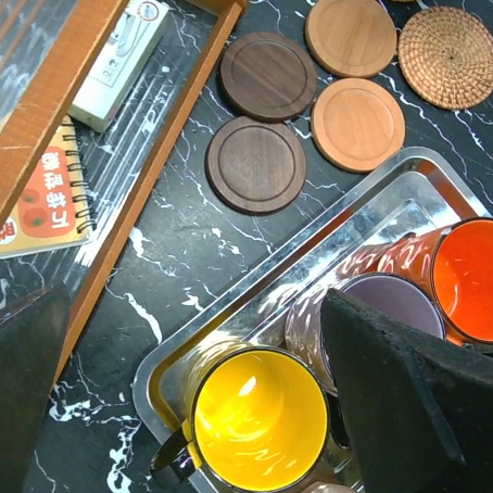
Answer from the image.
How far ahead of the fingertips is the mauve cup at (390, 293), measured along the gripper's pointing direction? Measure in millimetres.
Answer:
84 millimetres.
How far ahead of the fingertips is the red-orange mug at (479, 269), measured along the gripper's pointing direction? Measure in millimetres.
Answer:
124 millimetres.
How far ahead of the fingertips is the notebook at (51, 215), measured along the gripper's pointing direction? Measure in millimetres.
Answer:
150 millimetres.
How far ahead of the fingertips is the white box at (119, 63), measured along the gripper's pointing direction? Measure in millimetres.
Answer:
240 millimetres.
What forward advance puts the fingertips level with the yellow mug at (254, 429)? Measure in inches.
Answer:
0.6 inches.
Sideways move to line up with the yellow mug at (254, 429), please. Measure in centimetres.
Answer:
4.4 centimetres to the right.
